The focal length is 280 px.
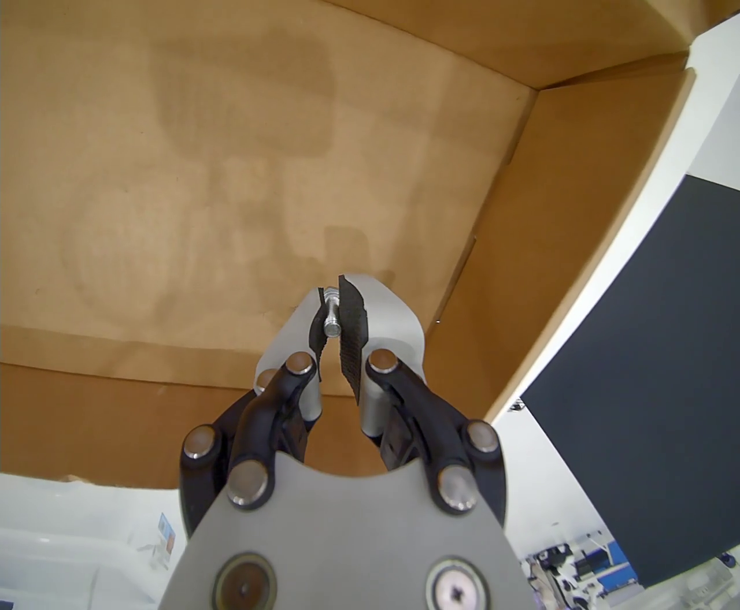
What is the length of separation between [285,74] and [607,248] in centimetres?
13.6

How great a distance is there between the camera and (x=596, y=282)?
190 mm

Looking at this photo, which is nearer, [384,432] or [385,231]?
[384,432]

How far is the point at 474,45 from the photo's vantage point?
9.9 cm

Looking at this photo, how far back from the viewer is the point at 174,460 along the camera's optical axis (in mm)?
140

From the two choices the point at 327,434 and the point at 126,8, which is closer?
the point at 126,8

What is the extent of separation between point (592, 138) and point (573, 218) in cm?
2.9

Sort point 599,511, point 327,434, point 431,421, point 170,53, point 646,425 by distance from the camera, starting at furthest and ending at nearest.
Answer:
point 599,511 > point 646,425 > point 327,434 > point 170,53 > point 431,421

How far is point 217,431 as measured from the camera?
7.3 cm

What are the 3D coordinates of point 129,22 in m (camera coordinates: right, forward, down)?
(-0.081, 0.091, -0.100)

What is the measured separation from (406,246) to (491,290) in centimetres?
5.0

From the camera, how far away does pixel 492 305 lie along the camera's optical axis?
5.19 inches

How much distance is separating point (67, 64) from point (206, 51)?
0.053 metres

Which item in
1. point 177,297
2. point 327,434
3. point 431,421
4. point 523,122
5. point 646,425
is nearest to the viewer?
point 431,421

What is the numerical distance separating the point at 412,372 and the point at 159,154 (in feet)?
0.442

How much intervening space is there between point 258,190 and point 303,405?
0.098m

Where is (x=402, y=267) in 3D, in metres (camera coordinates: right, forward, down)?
(0.027, 0.161, -0.017)

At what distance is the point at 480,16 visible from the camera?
82 millimetres

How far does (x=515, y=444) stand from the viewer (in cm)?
197.1

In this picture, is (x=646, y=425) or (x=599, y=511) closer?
(x=646, y=425)

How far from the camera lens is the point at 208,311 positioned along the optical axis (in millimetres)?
161

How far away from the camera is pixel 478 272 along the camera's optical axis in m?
0.145

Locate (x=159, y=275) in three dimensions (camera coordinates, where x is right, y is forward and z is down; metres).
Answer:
(-0.102, 0.146, -0.011)
